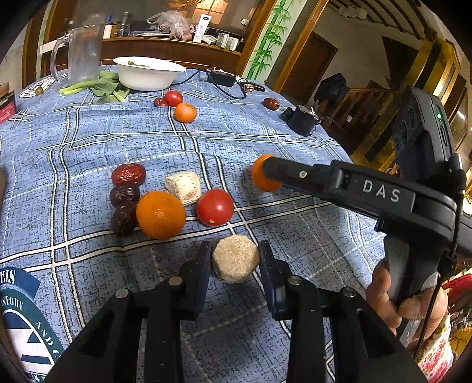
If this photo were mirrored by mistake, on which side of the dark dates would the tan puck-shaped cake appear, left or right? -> Left
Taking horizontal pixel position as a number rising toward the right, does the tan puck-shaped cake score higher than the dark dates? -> Yes
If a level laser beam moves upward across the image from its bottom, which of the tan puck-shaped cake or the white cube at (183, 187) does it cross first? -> The tan puck-shaped cake
